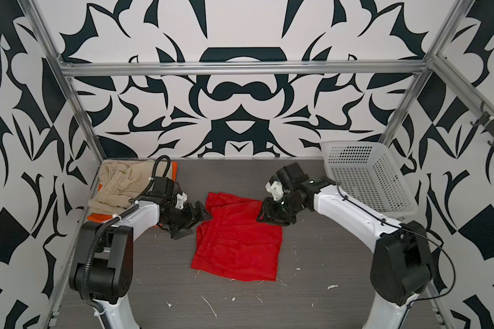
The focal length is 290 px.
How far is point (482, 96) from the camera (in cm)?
76.4
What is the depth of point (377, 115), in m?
1.14
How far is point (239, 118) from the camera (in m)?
1.15
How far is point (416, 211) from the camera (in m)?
0.96
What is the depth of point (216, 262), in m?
0.91
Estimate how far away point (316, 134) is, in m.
1.21
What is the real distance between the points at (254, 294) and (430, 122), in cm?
80.7
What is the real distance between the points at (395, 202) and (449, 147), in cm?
25.4
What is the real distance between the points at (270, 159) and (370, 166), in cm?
41.3
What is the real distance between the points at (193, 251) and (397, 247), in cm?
62.2
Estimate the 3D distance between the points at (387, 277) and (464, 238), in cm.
50.3
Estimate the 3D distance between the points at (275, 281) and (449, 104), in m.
0.76
